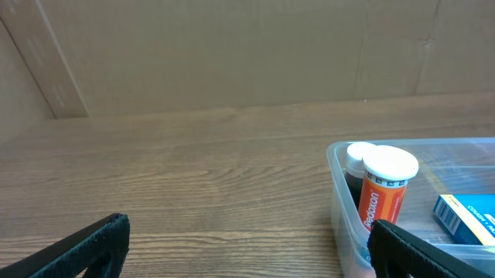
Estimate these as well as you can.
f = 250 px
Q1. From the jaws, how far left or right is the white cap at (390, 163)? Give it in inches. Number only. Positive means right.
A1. +3.7

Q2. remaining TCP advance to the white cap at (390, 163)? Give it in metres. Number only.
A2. 0.072

